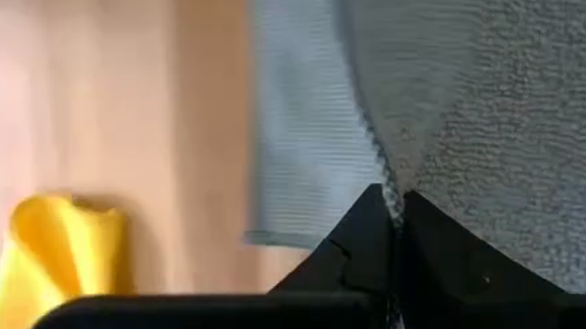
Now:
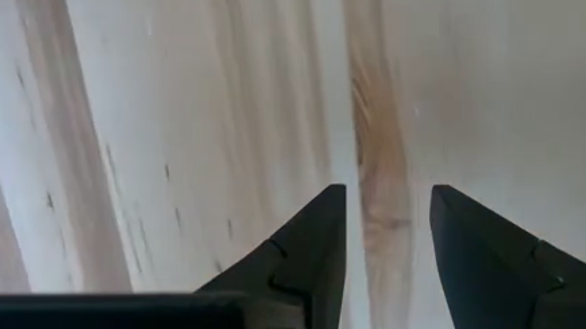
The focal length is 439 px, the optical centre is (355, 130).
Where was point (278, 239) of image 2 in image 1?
on the gripper
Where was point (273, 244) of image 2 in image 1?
on the gripper
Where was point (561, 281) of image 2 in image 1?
on the gripper
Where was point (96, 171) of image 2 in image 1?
hidden
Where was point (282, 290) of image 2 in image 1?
on the gripper
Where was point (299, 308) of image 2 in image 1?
on the gripper
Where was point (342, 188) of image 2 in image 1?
on the gripper
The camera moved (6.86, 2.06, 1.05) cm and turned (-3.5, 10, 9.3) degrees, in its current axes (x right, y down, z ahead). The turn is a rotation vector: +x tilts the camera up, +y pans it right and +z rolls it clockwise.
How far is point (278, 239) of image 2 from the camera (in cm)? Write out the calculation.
Match in image 1: it moves with the camera, so can't triangulate
Estimated depth: about 7.3 cm
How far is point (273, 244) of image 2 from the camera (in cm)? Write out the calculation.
Match in image 1: it moves with the camera, so can't triangulate
Estimated depth: about 7.2 cm
